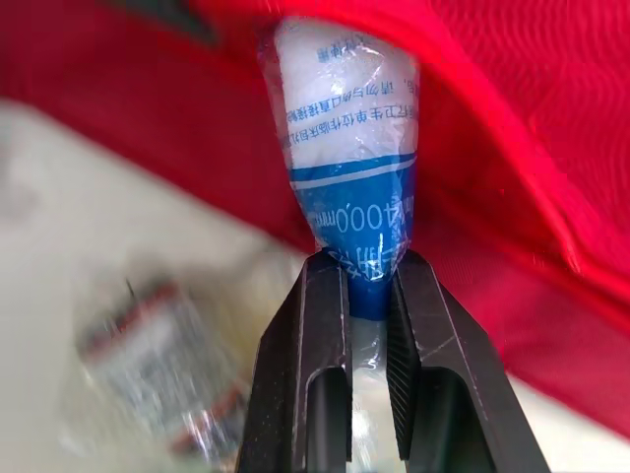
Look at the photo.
> I'd like the distance from the camera to the spot at (345, 137). Use centimeters. Just the number.
7.0
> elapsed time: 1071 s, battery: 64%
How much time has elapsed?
1071 s
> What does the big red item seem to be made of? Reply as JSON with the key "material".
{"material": "fabric"}
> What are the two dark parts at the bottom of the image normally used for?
They are used to grip and hold objects.
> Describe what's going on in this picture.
Two dark gripper jaws are closed around a clear plastic wrapper with white and blue parts and printed Chinese characters. The package is at the opening of something red and cloth-like. Another package in clear wrapping lies out of focus on a pale surface at the lower left.
